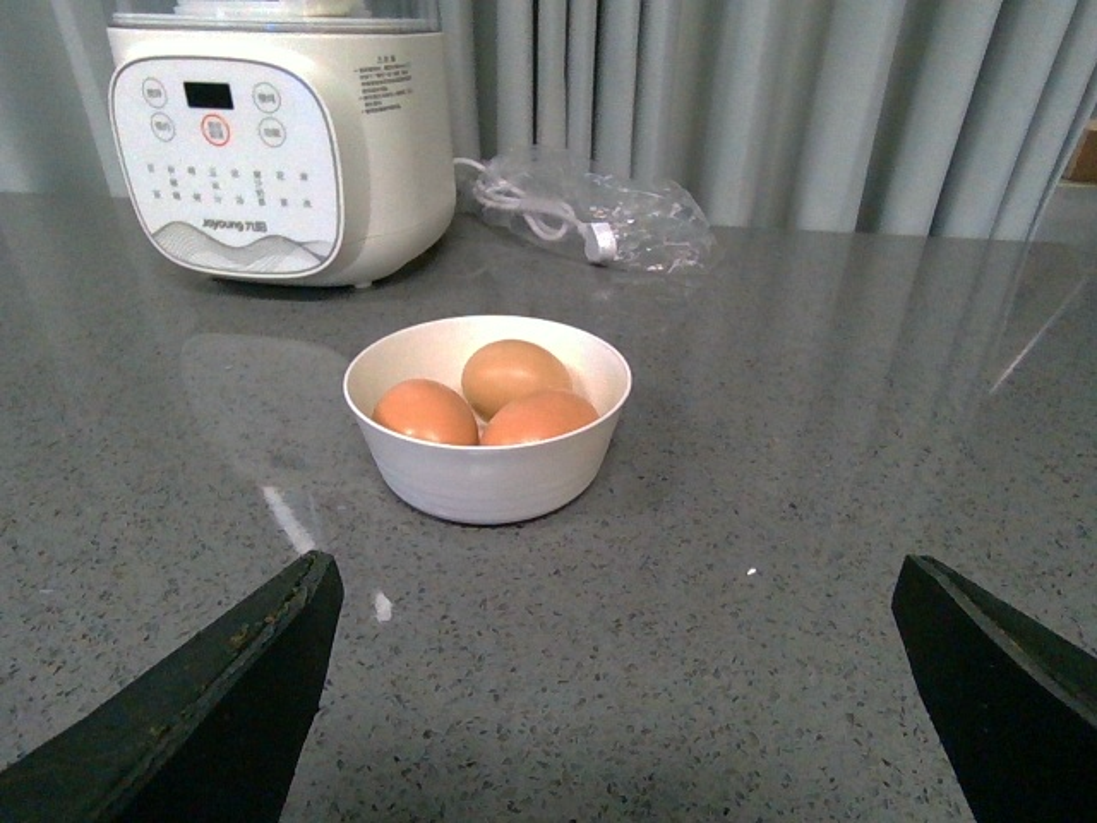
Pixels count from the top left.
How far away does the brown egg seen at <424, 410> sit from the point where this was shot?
26.9 cm

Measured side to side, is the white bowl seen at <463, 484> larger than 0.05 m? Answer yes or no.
yes

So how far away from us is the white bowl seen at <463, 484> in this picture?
25.0 cm

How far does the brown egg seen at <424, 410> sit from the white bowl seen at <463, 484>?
3.8 cm

